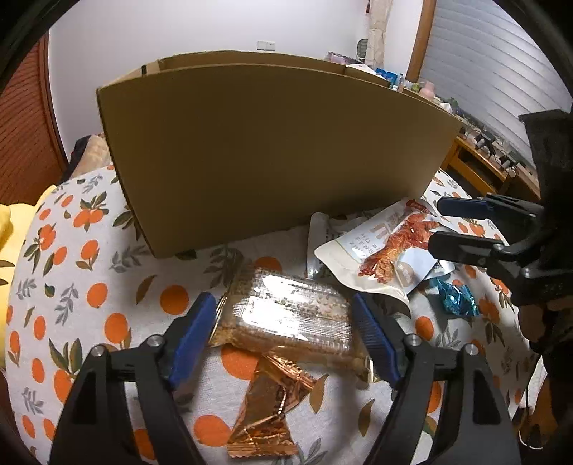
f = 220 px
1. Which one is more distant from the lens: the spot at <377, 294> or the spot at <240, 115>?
The more distant is the spot at <377, 294>.
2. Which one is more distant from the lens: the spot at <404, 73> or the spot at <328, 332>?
The more distant is the spot at <404, 73>.
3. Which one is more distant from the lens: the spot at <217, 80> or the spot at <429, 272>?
The more distant is the spot at <429, 272>.
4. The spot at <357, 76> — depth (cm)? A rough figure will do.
Looks like 27 cm.
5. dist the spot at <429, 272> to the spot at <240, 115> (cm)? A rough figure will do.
The distance is about 18 cm.
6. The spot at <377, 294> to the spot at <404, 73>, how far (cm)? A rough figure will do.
Close to 209 cm.
